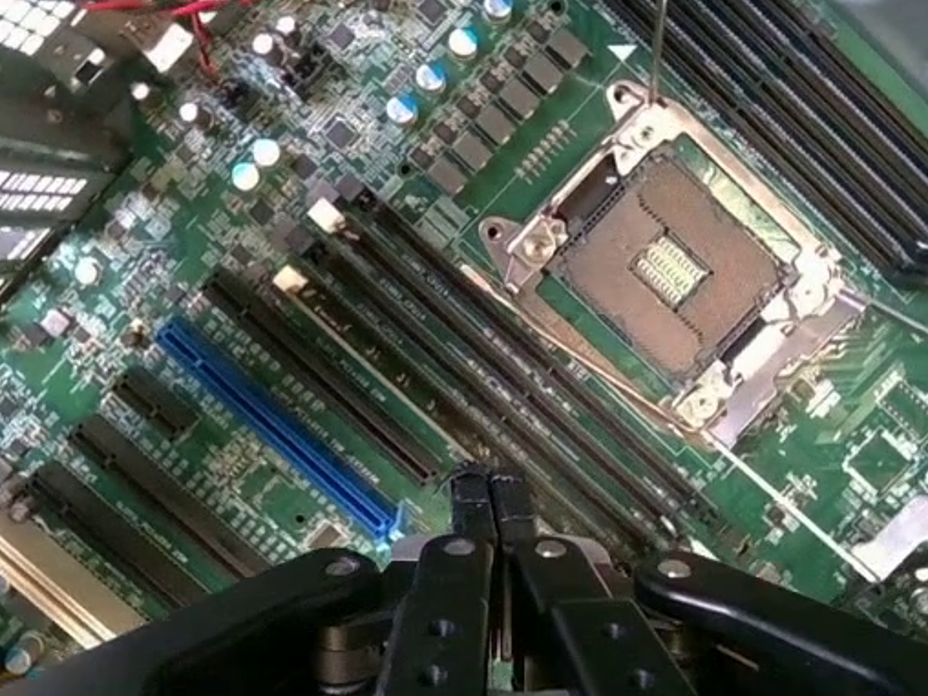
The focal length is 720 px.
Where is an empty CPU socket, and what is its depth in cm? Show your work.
Pixel: (664, 260)
Endpoints: (596, 199), (740, 331)
Span in pixels = √((740 - 596)² + (331 - 199)²) = 195 px
Physical span ≈ 6.0 cm
Depth = focal length × physical span / span in pixels = 720 × 6.0 / 195 = 22.2 cm
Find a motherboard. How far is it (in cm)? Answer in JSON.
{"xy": [399, 53], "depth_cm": 21.4}
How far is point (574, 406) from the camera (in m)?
0.22
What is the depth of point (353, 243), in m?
0.21
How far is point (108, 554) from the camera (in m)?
0.21
